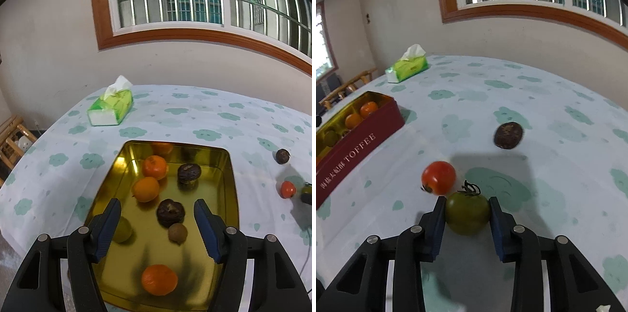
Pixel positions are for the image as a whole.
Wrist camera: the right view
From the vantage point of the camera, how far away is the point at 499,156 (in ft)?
0.560

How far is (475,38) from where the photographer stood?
0.670m

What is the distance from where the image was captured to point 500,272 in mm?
92

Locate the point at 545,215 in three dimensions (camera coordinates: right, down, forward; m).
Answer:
(0.070, 0.055, 0.120)

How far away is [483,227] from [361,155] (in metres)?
0.202

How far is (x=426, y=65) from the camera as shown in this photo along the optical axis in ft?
1.487

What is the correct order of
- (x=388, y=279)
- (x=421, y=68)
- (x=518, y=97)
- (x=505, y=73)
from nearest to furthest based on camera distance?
1. (x=388, y=279)
2. (x=518, y=97)
3. (x=505, y=73)
4. (x=421, y=68)

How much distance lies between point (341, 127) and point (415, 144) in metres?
0.250

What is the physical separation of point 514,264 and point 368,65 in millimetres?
3247

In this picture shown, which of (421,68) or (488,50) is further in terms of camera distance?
(488,50)

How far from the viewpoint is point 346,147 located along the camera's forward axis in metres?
0.156

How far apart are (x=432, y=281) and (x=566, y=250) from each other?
0.105 meters

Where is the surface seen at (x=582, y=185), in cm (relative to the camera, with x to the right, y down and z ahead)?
(12.8, 3.2, 13.5)

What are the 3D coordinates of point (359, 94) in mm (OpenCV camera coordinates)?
(-449, -254, 434)

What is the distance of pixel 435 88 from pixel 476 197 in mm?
306

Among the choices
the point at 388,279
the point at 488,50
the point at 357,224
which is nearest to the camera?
the point at 388,279

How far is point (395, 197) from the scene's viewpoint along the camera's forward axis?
0.143 metres

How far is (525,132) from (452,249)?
0.558 ft

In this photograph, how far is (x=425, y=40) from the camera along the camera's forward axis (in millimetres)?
917

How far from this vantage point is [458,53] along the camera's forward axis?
0.827 m

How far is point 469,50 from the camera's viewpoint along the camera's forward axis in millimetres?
758

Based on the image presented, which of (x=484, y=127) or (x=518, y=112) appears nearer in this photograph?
(x=484, y=127)

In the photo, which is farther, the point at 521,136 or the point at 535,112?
the point at 535,112
